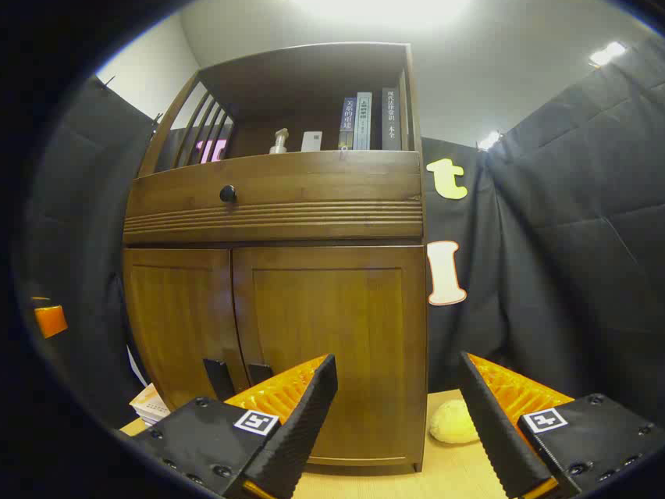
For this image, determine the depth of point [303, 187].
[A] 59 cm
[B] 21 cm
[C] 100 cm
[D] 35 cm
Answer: D
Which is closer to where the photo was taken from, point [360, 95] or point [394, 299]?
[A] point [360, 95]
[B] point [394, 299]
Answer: B
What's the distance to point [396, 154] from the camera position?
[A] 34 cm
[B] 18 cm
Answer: A
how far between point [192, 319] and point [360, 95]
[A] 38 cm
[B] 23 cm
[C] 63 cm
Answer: C
